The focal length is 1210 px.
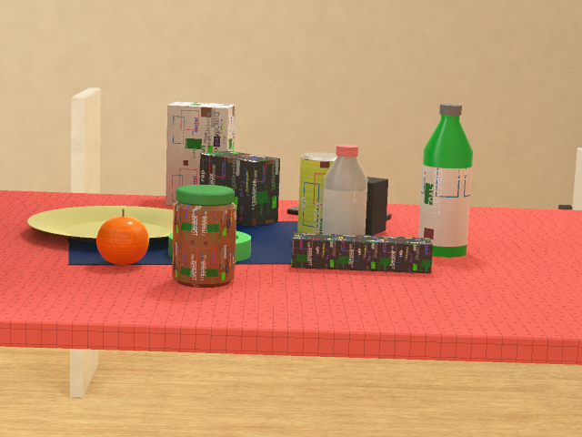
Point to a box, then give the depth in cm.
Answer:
[246,183], 180.6 cm

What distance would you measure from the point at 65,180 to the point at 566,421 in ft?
6.485

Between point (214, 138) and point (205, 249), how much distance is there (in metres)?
0.548

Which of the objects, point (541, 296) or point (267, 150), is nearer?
point (541, 296)

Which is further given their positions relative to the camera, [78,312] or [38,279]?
[38,279]

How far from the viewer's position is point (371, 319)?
1325mm

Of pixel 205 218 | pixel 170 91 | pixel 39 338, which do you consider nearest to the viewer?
pixel 39 338

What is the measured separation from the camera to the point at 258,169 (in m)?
1.805

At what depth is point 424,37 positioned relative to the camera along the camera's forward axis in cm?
496.6

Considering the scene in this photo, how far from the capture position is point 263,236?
174.8cm

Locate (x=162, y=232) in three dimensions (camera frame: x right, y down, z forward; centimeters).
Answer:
(-18.3, 2.0, 172.5)

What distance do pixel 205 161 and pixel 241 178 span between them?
0.247 feet

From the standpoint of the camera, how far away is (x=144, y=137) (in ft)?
14.369

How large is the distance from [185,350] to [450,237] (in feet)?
1.688

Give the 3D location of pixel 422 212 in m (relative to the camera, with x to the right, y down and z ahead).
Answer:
(0.181, -0.008, 1.669)

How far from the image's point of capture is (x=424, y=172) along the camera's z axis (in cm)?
166.0

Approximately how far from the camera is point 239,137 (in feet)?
15.054

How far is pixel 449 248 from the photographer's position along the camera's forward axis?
1.656 metres
